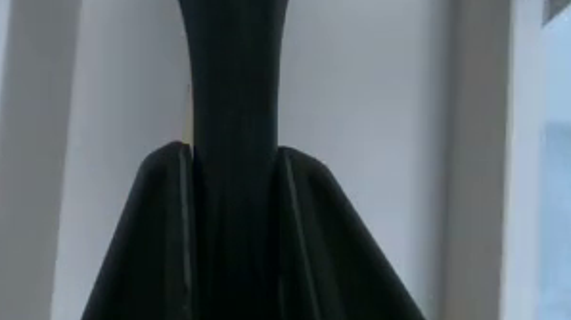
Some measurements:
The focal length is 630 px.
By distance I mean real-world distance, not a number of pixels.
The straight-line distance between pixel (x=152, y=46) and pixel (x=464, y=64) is 251 mm.
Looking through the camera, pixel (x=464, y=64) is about 517 mm away.
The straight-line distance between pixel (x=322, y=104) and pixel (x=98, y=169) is 204 mm.
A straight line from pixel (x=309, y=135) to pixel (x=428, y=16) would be 141 mm long.
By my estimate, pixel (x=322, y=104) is 559 mm from the camera.
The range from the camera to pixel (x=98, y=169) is 535 mm.
